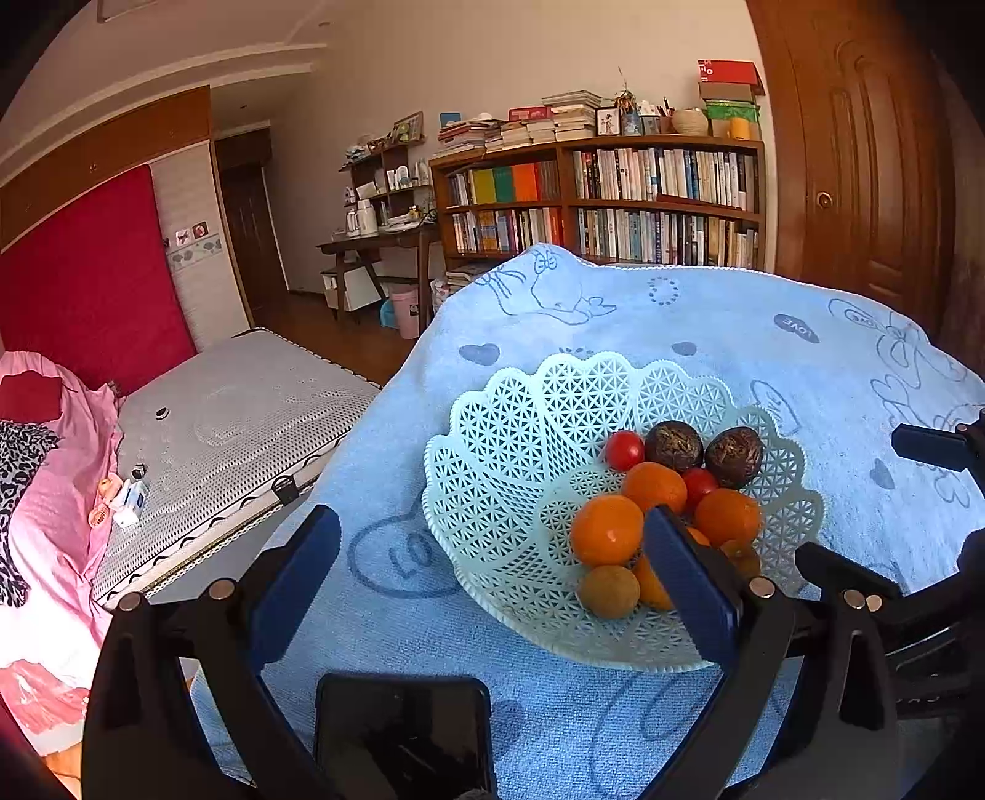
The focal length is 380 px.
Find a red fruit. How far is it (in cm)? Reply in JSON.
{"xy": [623, 451], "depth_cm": 23.3}
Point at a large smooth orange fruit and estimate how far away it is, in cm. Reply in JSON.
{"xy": [607, 528], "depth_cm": 16.5}
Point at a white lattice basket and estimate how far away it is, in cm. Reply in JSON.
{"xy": [514, 468], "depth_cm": 23.4}
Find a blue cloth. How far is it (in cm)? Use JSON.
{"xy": [754, 320], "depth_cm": 40.8}
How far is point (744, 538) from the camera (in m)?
0.147
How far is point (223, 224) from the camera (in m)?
2.516
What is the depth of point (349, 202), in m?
2.507
